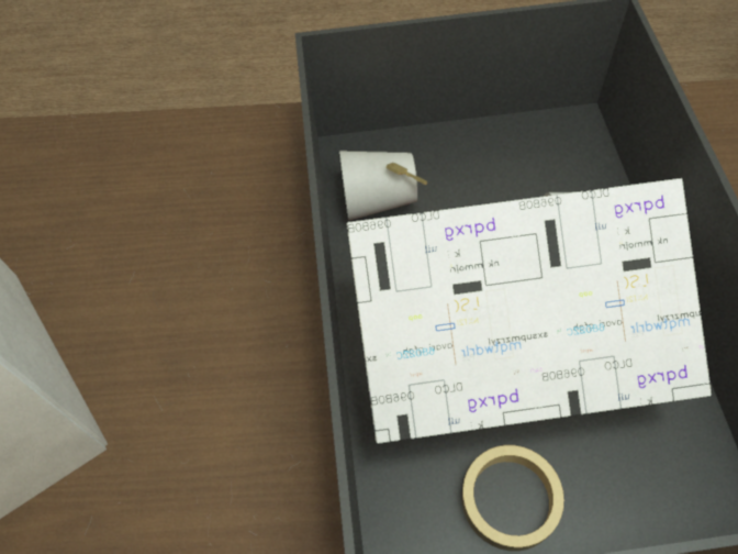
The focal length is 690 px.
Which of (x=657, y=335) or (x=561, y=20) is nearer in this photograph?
(x=657, y=335)

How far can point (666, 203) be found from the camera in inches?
23.66

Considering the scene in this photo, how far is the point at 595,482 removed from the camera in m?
0.68

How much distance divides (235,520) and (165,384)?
0.565ft

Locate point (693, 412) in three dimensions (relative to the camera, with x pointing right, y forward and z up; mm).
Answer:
(337, 710, -141)

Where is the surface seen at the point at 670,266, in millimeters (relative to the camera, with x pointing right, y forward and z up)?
(265, 601, 9)

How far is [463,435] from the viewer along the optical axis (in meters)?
0.71

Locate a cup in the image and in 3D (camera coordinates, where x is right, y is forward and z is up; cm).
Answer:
(376, 181), at (0.8, 79.9, 11.0)

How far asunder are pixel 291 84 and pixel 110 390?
4.236ft

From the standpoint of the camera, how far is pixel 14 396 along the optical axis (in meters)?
0.58

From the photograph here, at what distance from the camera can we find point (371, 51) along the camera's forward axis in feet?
2.69

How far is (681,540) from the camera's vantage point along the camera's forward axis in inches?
25.47

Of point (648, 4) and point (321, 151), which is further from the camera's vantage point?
point (648, 4)

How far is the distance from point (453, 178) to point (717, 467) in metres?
0.45

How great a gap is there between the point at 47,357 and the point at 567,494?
541 millimetres

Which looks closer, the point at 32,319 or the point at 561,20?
the point at 32,319

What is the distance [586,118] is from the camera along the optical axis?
927 mm

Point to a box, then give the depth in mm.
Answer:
(528, 310), 599 mm

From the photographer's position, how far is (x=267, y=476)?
2.302 ft
